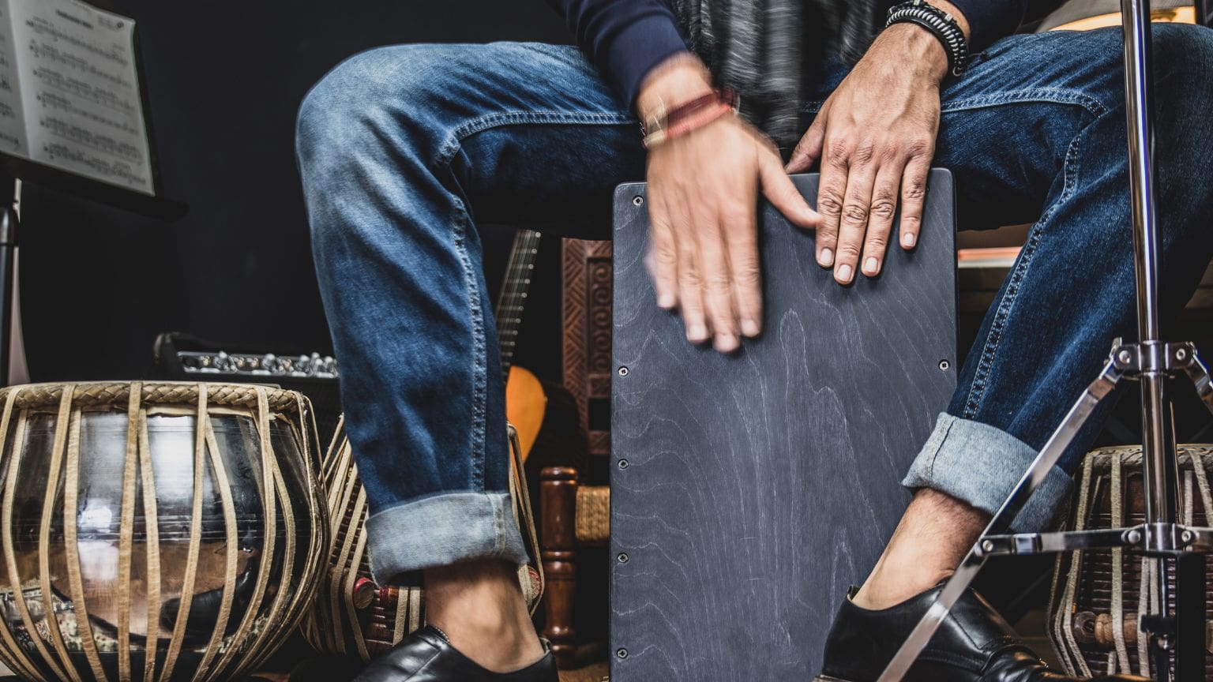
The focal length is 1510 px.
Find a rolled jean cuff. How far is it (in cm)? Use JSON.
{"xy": [986, 471], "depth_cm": 113.8}
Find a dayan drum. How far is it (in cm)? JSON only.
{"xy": [352, 580], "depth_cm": 168.6}
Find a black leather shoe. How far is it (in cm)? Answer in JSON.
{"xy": [445, 664], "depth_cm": 118.2}
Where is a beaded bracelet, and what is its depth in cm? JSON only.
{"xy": [685, 114], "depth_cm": 125.7}
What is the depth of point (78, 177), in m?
2.176
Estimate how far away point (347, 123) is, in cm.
125.4
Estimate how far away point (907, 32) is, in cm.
130.2
